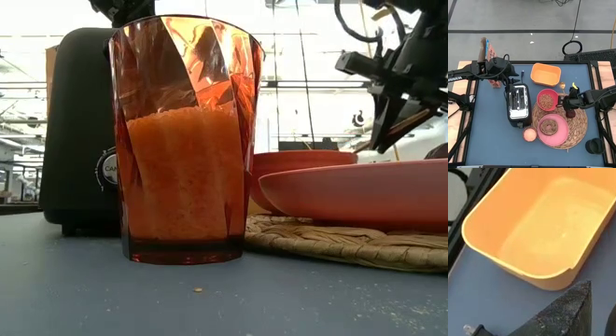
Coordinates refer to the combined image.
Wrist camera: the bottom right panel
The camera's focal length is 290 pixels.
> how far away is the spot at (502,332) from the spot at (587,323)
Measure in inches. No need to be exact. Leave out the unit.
12
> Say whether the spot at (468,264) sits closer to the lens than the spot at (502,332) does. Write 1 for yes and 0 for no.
0
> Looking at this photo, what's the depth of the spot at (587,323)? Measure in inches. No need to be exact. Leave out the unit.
4
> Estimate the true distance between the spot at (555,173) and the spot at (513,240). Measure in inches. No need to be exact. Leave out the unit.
5
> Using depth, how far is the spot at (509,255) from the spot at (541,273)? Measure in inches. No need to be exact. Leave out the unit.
2
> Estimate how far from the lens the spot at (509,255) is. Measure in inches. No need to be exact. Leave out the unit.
17
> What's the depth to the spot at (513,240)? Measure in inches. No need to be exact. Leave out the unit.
17
